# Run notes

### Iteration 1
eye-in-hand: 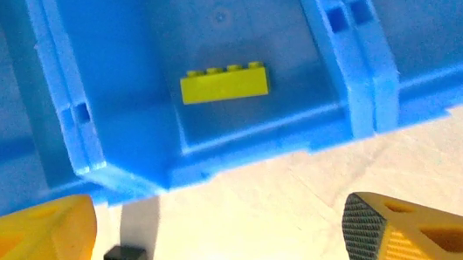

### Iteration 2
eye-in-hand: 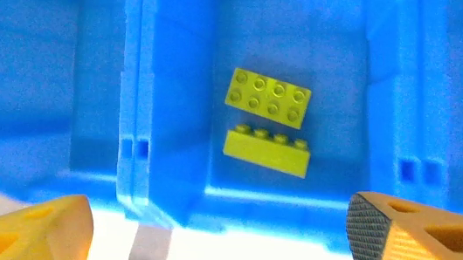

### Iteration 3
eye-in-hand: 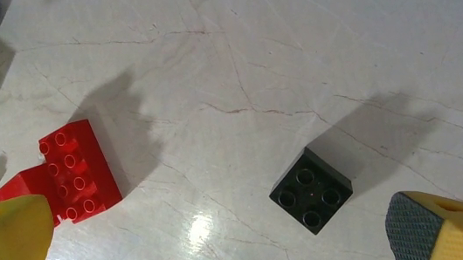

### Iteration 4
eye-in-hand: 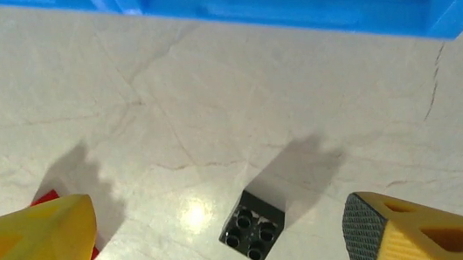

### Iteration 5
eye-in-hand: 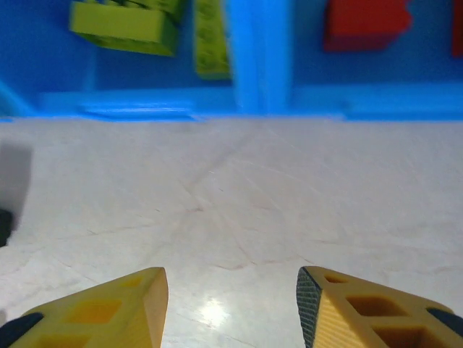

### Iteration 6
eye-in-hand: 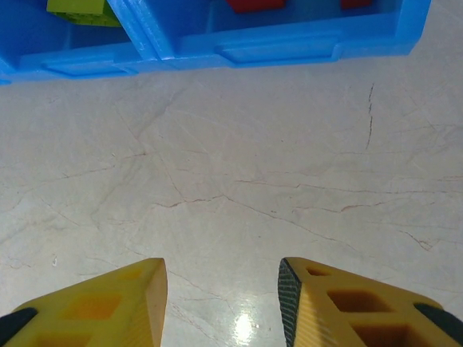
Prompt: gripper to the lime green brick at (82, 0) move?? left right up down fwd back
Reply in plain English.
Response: Approximately 116 mm left, 75 mm up and 223 mm forward.

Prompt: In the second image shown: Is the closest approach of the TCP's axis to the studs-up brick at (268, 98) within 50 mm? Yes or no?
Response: No.

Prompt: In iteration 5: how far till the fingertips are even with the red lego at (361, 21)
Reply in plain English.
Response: 110 mm.

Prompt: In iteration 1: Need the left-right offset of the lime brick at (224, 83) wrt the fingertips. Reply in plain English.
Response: Estimate: 5 mm right.

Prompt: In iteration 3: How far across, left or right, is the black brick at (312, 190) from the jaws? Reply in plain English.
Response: It comes to 50 mm right.

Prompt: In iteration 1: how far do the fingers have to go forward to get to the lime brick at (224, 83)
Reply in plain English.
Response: It's 158 mm.

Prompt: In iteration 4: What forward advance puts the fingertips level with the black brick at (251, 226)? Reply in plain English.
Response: Approximately 86 mm.

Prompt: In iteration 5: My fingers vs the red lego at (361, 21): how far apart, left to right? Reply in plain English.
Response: Looks like 72 mm right.

